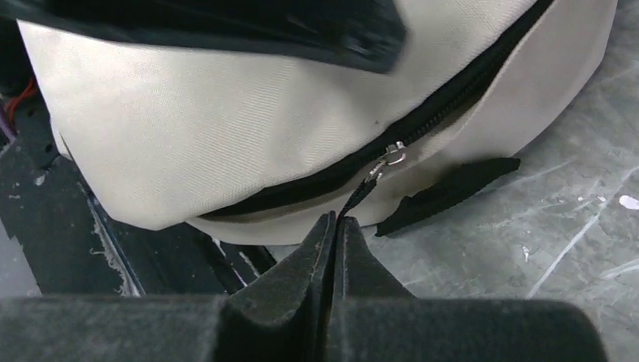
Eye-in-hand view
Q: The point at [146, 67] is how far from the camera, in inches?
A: 6.8 in.
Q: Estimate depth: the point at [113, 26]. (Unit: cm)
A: 8.1 cm.
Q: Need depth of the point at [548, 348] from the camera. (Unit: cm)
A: 3.0 cm.
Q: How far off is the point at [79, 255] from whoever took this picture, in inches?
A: 10.8 in.
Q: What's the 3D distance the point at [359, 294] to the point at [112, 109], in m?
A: 0.144 m.
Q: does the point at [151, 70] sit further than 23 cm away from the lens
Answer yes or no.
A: No.
